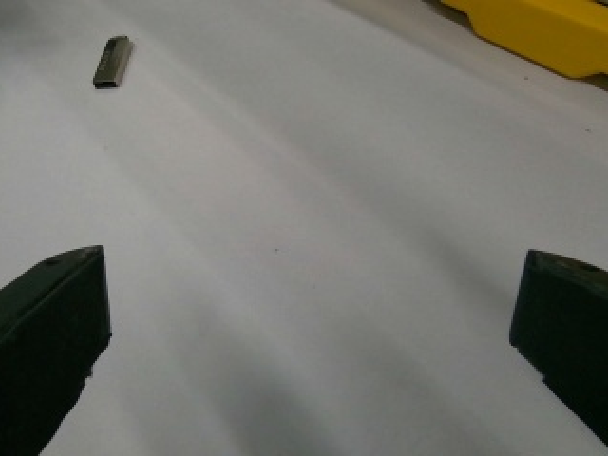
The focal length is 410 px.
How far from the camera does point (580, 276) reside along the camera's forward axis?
7.8 cm

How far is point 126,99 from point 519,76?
0.605ft

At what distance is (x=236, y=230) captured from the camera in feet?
0.507

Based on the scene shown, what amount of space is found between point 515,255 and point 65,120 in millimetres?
201

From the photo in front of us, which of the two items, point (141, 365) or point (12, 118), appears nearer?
point (141, 365)

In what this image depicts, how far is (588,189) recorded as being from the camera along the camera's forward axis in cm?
16.2

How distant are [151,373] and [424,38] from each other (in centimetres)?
19.7

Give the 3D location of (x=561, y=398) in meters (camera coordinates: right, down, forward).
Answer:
(0.048, 0.032, 0.082)

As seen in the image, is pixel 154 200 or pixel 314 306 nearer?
pixel 314 306

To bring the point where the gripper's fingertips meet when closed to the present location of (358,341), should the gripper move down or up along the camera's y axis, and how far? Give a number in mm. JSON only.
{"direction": "down", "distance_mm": 29}

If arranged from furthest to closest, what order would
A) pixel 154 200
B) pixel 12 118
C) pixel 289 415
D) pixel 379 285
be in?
pixel 12 118, pixel 154 200, pixel 379 285, pixel 289 415

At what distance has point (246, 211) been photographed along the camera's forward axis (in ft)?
0.522

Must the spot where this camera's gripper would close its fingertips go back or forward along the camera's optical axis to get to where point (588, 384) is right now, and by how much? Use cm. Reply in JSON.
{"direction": "back", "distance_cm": 3.6}

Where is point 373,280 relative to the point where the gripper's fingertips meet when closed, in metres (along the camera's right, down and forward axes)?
(0.025, 0.011, 0.031)

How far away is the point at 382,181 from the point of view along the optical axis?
0.543 feet

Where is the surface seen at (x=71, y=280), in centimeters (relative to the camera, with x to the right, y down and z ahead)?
(-4.1, 0.9, 6.9)

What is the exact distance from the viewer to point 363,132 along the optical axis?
18.0cm

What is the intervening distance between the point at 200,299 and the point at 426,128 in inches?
4.61

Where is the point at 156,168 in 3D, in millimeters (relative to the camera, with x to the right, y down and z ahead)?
(-63, -26, 172)

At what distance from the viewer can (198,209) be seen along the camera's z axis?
0.160m

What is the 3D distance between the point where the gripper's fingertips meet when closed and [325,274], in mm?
35

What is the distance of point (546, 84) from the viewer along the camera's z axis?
0.631 ft

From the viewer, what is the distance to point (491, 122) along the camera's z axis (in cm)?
18.1

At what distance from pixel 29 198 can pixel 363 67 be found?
16.3 centimetres

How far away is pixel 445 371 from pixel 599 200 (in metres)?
0.089

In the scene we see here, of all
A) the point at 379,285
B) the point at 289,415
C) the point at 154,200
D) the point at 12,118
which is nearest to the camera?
the point at 289,415

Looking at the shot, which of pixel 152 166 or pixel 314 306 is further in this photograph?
pixel 152 166
